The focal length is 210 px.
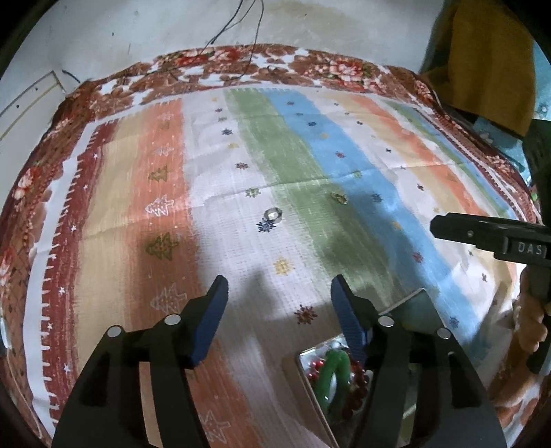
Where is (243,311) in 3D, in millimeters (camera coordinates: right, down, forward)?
(-35, 83, 199)

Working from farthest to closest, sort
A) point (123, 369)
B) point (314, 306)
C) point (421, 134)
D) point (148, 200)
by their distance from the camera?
point (421, 134) → point (148, 200) → point (314, 306) → point (123, 369)

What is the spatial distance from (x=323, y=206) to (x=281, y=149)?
14.2 cm

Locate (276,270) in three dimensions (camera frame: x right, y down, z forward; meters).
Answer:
(-0.003, 0.047, 0.231)

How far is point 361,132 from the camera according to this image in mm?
448

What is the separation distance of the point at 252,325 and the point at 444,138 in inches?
36.85

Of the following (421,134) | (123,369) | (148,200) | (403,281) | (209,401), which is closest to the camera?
(123,369)

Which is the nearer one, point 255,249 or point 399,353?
point 399,353

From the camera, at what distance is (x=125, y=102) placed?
444 millimetres

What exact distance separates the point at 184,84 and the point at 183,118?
0.256 meters

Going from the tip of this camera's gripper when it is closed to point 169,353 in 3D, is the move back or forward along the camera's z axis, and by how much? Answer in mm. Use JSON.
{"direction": "back", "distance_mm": 75}

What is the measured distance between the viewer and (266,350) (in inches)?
7.00

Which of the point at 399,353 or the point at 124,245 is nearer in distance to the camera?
the point at 399,353

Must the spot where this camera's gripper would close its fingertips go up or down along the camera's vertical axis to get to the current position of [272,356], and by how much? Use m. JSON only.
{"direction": "down", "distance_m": 0.087}

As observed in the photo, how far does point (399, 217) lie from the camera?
30.5 centimetres

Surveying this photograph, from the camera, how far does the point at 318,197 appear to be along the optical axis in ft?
0.997

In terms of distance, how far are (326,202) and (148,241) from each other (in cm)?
24.8

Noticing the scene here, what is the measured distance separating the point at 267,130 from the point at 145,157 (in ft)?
0.797

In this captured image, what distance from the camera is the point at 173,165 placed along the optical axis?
307 millimetres

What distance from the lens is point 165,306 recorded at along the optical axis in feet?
0.609

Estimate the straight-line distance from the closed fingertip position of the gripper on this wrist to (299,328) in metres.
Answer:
0.095

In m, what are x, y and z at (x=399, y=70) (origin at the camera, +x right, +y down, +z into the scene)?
(0.687, -0.896, 0.810)

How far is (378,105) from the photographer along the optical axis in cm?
62.2

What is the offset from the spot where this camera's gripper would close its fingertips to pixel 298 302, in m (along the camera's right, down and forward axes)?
(0.021, 0.043, 0.082)

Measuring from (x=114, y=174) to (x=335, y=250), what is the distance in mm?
382

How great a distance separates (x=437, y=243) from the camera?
0.283m

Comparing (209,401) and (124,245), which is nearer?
(209,401)
